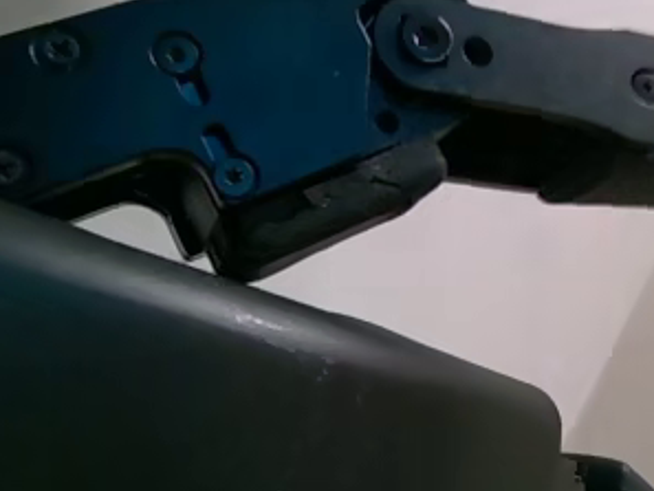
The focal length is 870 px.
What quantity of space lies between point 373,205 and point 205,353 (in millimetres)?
27

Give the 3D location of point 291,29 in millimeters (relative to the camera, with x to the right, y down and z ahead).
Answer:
(-3, -21, 85)

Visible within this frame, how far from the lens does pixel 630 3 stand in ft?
1.644

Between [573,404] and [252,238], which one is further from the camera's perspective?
[573,404]

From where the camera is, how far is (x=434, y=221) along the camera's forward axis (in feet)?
1.398

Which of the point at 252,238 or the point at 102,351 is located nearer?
the point at 102,351

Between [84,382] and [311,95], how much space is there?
0.121ft

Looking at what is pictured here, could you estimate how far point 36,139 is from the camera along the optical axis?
78mm

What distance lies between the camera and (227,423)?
6.6cm

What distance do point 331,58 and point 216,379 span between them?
0.036m

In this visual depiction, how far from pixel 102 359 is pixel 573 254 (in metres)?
0.525

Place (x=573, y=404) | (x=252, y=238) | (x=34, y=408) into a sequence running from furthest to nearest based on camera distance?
(x=573, y=404), (x=252, y=238), (x=34, y=408)

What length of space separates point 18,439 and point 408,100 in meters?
0.048

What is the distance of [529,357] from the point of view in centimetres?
55.5

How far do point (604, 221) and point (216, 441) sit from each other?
54.9 cm

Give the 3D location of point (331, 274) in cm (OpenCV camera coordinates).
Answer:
(0.3, 1.2, 38.1)

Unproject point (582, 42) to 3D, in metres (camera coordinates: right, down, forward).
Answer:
(0.028, -0.022, 0.091)

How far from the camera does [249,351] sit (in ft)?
0.219

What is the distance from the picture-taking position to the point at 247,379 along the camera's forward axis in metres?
0.067

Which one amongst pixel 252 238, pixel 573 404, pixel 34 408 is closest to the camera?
pixel 34 408

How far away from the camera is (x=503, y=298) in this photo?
502 mm

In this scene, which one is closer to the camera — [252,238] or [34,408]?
[34,408]

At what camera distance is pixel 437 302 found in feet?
1.479
